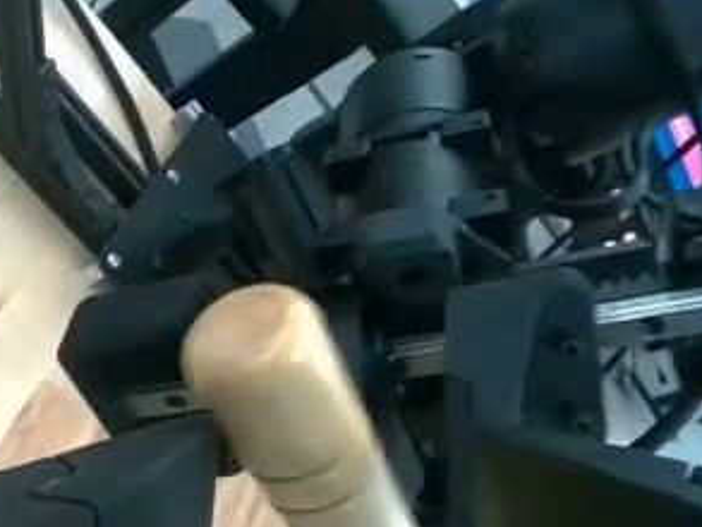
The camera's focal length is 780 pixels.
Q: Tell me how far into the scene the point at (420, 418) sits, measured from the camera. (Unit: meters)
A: 0.188 m.
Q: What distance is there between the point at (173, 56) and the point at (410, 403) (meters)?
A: 1.334 m.
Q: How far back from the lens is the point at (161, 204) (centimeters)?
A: 53.3 cm.
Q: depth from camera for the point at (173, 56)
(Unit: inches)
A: 55.7 in.
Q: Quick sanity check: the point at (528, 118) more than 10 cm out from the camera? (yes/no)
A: Yes.
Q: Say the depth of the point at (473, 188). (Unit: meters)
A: 0.216 m.
